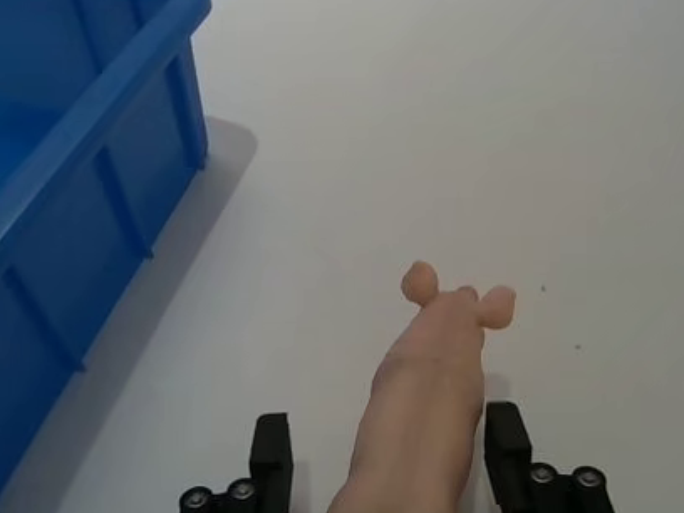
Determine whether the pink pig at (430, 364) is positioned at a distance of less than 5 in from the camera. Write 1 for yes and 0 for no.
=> 0
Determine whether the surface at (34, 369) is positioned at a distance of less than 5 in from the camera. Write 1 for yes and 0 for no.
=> 0
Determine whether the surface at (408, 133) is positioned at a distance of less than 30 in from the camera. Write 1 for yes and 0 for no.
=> 1
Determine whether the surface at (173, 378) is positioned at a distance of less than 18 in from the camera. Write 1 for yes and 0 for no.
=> 1
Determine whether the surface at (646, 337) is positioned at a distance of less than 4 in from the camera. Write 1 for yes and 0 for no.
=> 0
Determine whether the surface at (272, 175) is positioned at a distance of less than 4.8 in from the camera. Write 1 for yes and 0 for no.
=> 0
